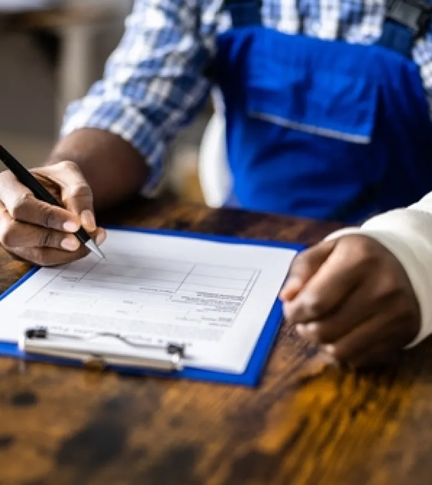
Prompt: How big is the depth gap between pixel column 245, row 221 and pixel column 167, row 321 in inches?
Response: Approx. 10.7 inches.

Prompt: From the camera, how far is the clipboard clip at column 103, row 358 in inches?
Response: Approx. 36.8 inches.

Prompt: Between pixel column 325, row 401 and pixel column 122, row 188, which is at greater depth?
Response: Pixel column 122, row 188.

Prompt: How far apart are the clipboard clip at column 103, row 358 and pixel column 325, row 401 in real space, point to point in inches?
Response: Approx. 6.9 inches.

